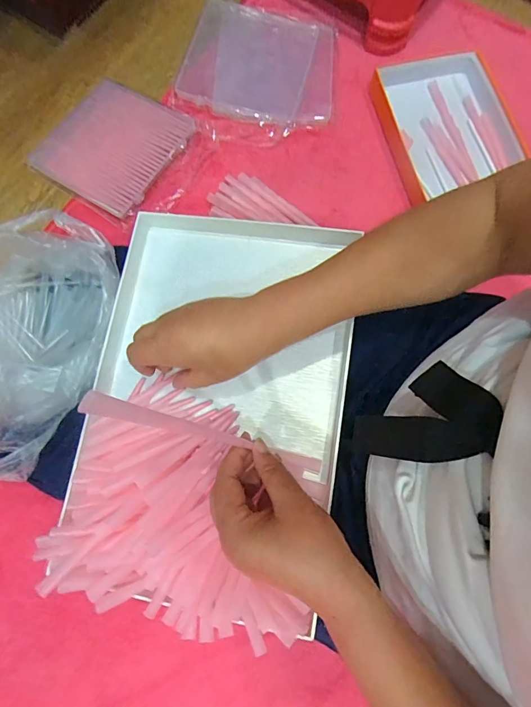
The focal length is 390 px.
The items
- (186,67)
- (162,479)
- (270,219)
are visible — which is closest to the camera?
(162,479)

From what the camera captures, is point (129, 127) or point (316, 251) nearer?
point (316, 251)

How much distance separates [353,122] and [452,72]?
203 mm

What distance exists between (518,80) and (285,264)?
69.5 cm

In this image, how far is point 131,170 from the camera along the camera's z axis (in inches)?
24.28

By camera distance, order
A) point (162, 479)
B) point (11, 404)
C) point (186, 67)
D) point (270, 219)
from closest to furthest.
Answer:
point (162, 479)
point (11, 404)
point (270, 219)
point (186, 67)

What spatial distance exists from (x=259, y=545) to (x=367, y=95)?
2.380 ft

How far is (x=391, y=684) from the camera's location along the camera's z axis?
235 mm

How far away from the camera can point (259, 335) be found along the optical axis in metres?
0.33

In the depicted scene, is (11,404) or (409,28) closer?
(11,404)

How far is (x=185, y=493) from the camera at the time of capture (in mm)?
355

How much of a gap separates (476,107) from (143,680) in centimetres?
99.7

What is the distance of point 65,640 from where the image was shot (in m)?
0.48

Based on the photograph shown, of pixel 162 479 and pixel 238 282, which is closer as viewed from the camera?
pixel 162 479

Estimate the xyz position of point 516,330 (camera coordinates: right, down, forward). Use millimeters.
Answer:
(203, -19, 315)

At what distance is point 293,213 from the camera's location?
2.017ft

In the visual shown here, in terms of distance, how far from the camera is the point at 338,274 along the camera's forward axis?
1.072ft

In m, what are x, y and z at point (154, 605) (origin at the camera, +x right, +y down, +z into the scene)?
(-0.096, 0.217, 0.334)

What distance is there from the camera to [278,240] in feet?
1.45

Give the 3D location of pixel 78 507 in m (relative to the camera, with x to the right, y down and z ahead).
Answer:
(-0.175, 0.145, 0.364)

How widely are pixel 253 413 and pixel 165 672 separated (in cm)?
36.3

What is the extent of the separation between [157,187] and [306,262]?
0.32 metres

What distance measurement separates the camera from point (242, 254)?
0.45 meters
